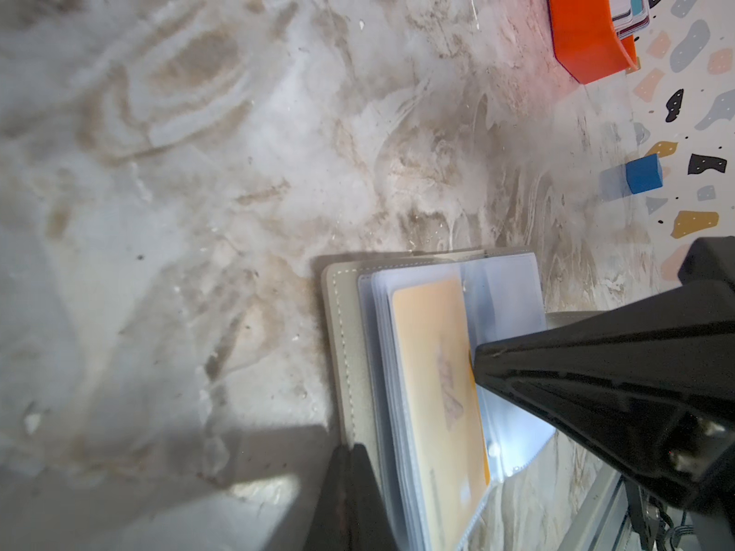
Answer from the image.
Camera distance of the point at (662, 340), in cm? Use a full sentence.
In this image, the depth of the point at (662, 340) is roughly 10.3 centimetres.
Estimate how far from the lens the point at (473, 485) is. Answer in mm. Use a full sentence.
From the lens, the point at (473, 485) is about 122 millimetres away.
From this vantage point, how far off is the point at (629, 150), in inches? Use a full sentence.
In this image, the depth of the point at (629, 150) is roughly 18.6 inches.
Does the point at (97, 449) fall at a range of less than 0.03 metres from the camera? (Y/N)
N
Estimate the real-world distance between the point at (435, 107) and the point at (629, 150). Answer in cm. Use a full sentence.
The 3D distance between the point at (435, 107) and the point at (629, 150) comes to 47.0 centimetres.
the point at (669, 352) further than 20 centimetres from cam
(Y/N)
N
